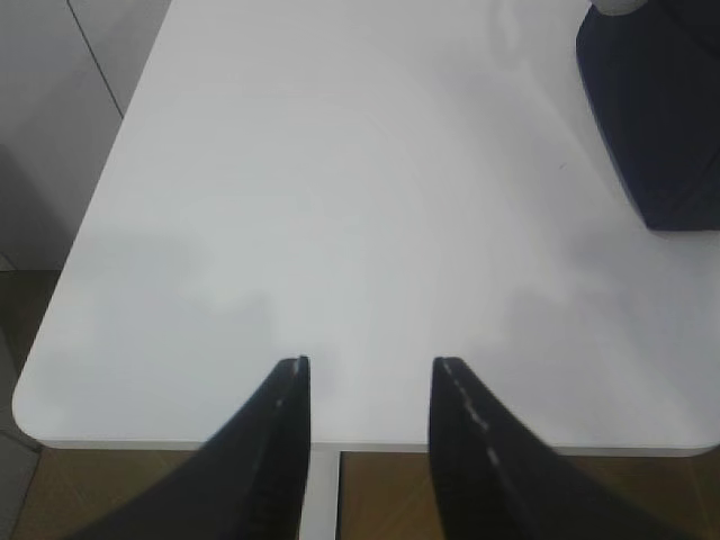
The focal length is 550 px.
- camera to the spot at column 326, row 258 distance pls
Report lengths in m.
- 0.369 metres
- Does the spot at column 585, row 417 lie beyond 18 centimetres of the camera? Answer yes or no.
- yes
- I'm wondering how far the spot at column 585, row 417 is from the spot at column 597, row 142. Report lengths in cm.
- 23.8 centimetres
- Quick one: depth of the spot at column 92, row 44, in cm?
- 80.3 centimetres
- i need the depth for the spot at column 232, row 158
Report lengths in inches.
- 16.7 inches
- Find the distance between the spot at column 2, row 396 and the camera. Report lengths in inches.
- 44.7 inches
